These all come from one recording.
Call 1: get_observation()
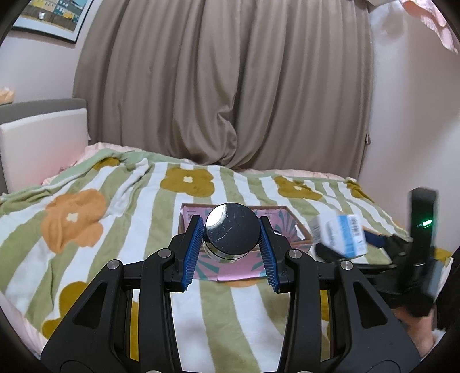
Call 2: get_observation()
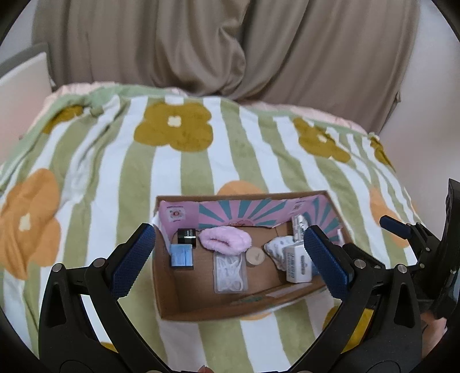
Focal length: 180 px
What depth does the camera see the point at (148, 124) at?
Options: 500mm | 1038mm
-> 500mm
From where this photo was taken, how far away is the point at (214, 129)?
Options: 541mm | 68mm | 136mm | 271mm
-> 541mm
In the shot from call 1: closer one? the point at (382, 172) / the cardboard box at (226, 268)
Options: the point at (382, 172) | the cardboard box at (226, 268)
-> the cardboard box at (226, 268)
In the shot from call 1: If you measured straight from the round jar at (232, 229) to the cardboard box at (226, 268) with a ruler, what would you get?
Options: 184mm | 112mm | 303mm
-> 303mm
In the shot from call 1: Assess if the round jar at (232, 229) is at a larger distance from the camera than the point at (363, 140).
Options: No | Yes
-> No
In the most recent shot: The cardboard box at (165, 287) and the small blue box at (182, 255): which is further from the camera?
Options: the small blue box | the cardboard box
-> the small blue box
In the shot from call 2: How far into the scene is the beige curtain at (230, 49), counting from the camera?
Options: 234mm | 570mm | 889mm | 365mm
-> 570mm
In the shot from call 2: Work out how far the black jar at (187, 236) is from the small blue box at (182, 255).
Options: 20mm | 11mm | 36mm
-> 36mm
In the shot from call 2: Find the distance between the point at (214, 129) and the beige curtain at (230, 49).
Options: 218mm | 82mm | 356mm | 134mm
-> 356mm
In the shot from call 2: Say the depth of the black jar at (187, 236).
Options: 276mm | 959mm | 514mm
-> 276mm
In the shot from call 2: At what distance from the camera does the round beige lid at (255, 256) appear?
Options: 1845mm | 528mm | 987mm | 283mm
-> 283mm
